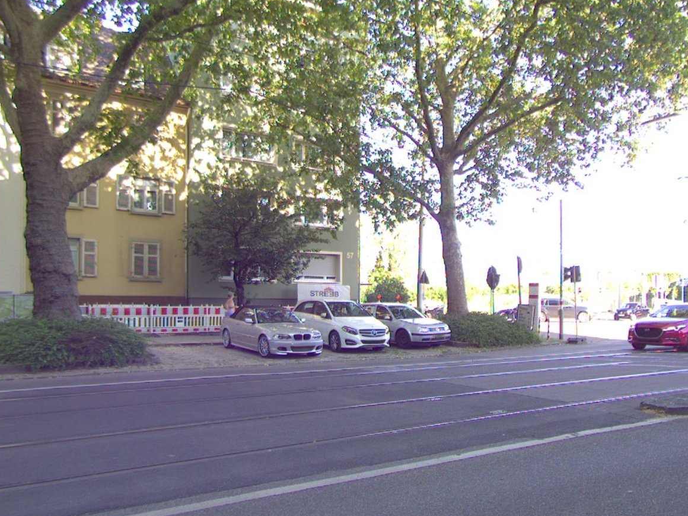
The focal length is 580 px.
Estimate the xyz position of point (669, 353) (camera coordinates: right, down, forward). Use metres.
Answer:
(8.53, 2.42, 15.35)

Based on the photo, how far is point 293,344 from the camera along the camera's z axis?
15.7 m

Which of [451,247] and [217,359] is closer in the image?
[217,359]

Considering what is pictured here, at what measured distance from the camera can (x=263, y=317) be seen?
1852 centimetres

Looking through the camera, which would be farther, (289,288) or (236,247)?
(289,288)

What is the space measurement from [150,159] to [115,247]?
4254 mm

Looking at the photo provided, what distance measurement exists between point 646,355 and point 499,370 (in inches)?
225

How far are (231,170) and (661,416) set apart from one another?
21502 millimetres

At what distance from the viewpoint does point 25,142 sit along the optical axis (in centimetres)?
1396

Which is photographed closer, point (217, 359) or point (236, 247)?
point (217, 359)

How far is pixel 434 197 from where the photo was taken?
2312 cm

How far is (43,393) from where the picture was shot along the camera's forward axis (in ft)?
27.3

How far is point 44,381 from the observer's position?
9.77 metres

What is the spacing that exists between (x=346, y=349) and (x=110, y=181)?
49.2ft

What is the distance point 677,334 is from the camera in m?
17.7

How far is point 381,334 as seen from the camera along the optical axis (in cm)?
1773

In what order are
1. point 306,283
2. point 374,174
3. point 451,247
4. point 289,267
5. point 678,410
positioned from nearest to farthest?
point 678,410 < point 374,174 < point 451,247 < point 289,267 < point 306,283

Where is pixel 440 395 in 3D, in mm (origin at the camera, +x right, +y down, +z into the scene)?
(1409, 1923, 8398)

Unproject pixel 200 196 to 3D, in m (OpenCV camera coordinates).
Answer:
(-6.45, -2.63, 26.27)

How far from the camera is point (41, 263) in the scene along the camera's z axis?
45.3ft

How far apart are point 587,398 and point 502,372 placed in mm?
2801

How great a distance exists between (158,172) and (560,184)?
1858cm

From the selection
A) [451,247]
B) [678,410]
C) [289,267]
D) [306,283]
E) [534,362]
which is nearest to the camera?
[678,410]
